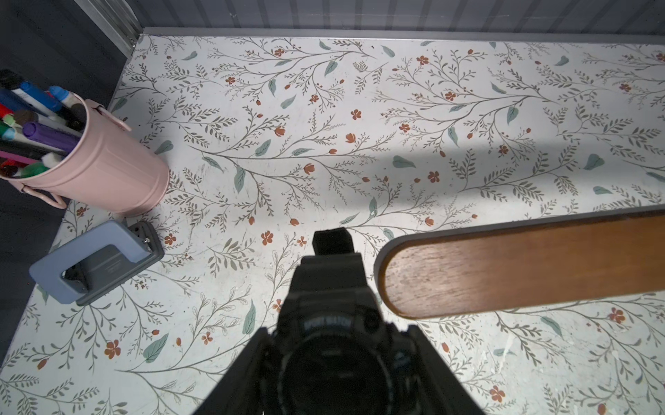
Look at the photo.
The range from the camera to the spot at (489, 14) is 38.8 centimetres.
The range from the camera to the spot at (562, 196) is 30.0 centimetres.
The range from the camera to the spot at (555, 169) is 31.1 centimetres.
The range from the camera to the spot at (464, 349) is 25.4 centimetres.
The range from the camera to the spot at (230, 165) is 33.0 centimetres.
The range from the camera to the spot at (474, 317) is 26.1 centimetres.
